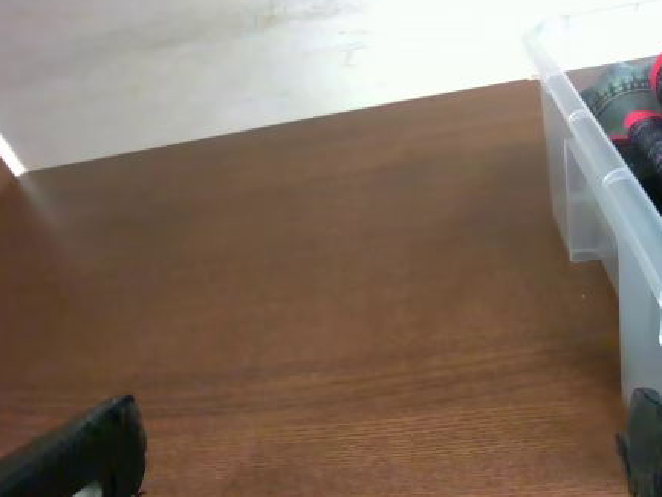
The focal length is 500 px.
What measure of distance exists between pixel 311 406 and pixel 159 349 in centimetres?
13.4

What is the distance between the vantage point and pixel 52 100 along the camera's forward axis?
0.658 metres

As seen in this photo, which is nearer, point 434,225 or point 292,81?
point 434,225

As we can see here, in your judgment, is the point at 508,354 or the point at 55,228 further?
the point at 55,228

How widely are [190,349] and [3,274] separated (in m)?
0.275

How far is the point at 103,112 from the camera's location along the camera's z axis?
0.660m

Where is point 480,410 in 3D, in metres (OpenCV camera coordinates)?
(0.079, 0.086, 0.256)

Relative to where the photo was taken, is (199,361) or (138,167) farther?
(138,167)

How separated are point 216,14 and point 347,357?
43.5 centimetres

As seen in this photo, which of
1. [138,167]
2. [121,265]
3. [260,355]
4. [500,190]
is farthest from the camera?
[138,167]

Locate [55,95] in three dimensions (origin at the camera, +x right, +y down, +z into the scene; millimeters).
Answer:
(-338, -190, 653)

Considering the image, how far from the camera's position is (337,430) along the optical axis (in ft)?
0.897

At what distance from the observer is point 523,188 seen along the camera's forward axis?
394 millimetres

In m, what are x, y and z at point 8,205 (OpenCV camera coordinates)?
(-0.392, -0.053, 0.654)

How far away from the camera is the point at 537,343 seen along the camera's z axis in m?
0.277

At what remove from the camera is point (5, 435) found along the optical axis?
13.56 inches

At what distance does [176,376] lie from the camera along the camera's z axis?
1.120 feet

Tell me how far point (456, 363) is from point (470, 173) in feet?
0.685

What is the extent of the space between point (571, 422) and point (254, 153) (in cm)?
45.1

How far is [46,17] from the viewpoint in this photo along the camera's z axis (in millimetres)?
592

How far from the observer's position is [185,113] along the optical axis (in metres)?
0.647

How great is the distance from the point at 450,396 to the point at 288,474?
0.309 ft

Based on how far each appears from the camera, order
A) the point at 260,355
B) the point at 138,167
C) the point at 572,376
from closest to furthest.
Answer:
the point at 572,376 → the point at 260,355 → the point at 138,167
